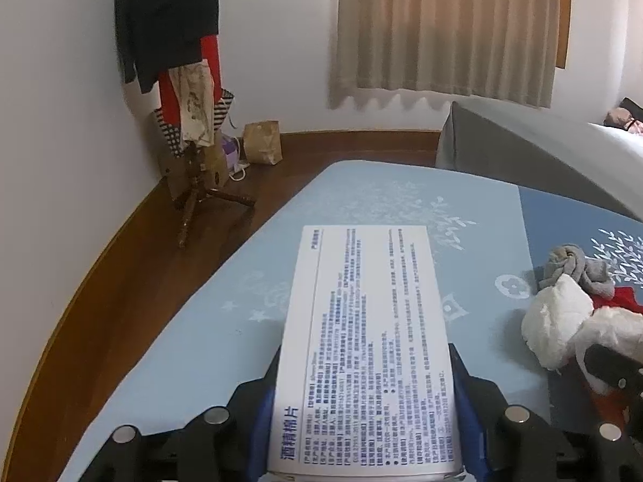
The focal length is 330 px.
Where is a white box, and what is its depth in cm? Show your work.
Location: (366, 346)
Endpoints: (280, 356), (449, 356)
Apparent size = 449 - 280 = 169 px
Real size ≈ 5.4 cm
Depth = focal length · real size / apparent size = 330 · 5.4 / 169 = 10.5 cm
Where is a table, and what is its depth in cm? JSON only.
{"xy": [259, 244], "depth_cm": 29.9}
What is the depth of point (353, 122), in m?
1.940
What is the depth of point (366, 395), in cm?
9.2
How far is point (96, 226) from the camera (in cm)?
83.4
